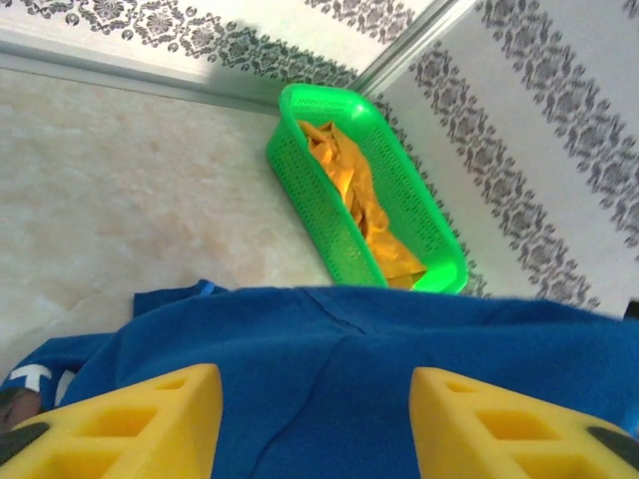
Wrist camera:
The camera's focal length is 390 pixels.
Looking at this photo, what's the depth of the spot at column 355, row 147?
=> roughly 27 in
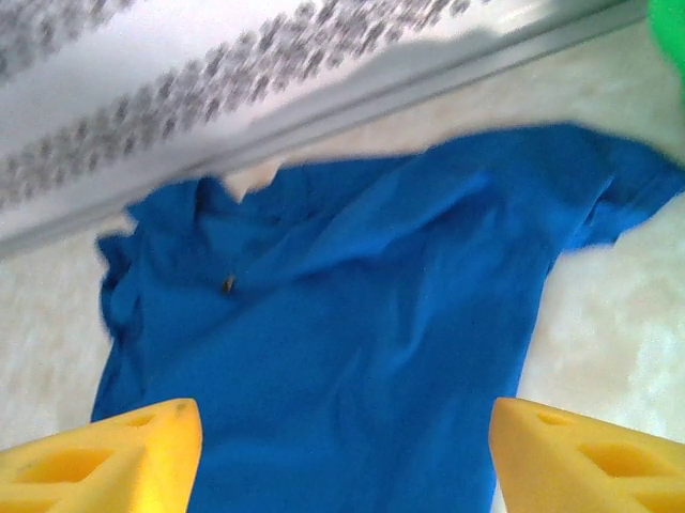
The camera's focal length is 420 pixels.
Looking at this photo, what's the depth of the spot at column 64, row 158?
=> roughly 19 in
